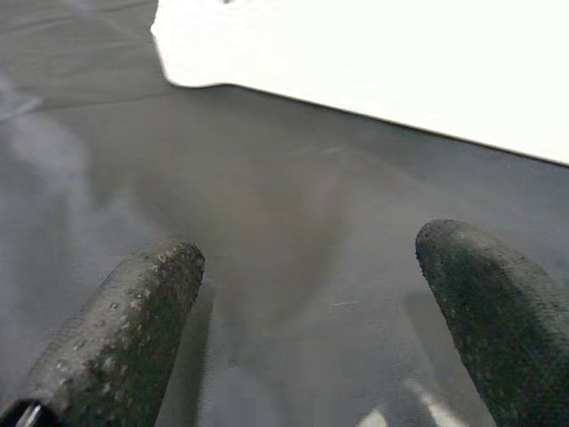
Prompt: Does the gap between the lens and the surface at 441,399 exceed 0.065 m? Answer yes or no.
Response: Yes.

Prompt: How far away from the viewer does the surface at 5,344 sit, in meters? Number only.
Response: 0.117

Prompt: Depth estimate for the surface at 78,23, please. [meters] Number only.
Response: 0.324

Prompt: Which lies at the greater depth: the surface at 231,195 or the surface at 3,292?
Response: surface at 231,195

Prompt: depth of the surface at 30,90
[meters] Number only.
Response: 0.234

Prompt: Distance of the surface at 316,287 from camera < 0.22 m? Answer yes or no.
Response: Yes.

